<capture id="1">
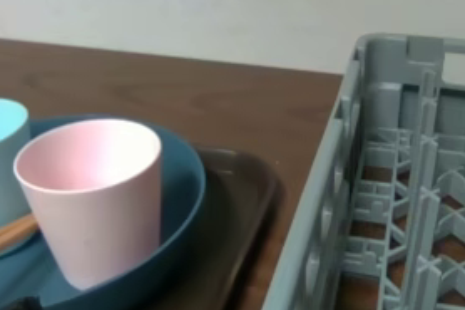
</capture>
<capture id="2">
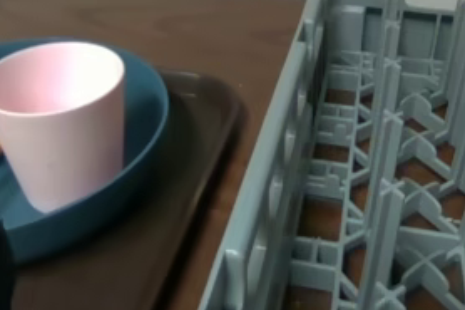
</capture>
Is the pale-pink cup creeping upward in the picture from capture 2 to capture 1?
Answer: no
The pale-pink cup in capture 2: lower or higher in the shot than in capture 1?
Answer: higher
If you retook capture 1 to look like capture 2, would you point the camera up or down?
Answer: down
